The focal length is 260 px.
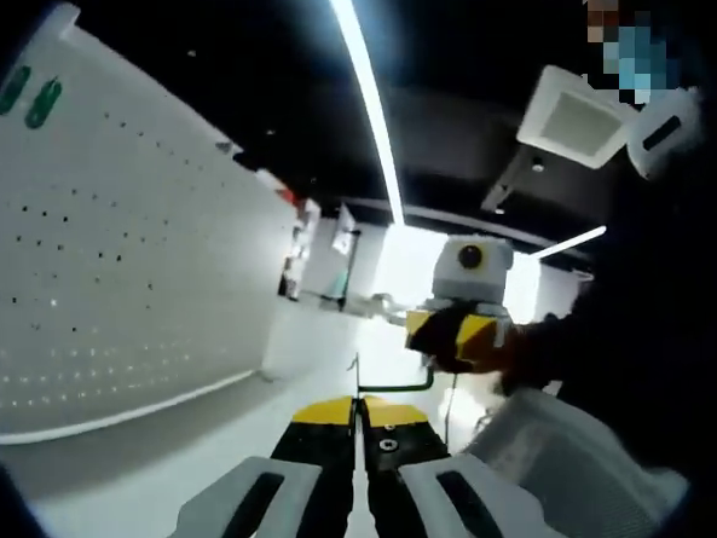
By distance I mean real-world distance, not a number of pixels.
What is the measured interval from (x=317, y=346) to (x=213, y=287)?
567mm

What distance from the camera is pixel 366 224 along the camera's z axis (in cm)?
570.5

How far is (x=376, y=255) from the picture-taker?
5436 millimetres

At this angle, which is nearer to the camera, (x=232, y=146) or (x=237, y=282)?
(x=237, y=282)

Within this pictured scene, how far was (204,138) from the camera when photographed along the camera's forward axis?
254mm

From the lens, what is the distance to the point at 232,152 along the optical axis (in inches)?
99.32

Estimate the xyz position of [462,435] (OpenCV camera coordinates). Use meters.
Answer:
(0.204, 0.322, 0.394)

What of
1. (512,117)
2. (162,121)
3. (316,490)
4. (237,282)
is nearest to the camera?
(316,490)

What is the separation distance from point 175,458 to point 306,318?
117.6cm

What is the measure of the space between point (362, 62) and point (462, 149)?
6.162ft

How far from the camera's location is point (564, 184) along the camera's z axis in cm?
243.9

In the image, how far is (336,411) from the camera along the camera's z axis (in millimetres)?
93

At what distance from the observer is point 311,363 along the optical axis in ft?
2.172

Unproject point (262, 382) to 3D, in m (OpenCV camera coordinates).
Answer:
(-0.192, 0.228, 0.457)

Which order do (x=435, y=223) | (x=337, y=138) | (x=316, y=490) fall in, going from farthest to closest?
1. (x=435, y=223)
2. (x=337, y=138)
3. (x=316, y=490)

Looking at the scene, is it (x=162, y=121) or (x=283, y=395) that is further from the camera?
(x=283, y=395)

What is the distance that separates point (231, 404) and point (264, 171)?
3.978 metres

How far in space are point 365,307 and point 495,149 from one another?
276.6cm

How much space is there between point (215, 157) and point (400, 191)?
4.596 meters

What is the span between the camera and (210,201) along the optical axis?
0.983 feet

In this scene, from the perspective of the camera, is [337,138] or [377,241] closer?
[337,138]

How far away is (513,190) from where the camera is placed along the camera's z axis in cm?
320.4

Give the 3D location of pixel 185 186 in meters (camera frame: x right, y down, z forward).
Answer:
(-0.209, -0.101, 0.250)
